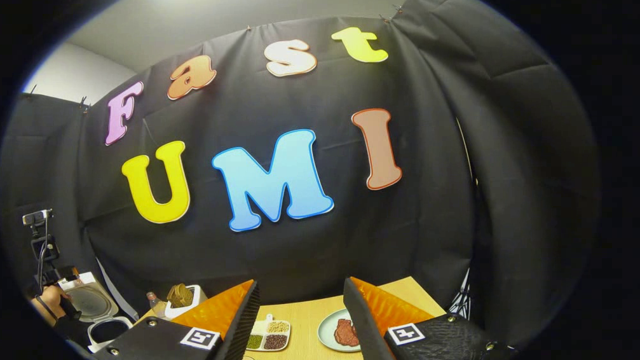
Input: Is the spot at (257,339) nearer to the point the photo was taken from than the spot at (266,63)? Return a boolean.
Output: True
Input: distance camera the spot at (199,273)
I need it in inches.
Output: 22.6 inches
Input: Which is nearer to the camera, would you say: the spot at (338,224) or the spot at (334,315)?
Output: The spot at (334,315)
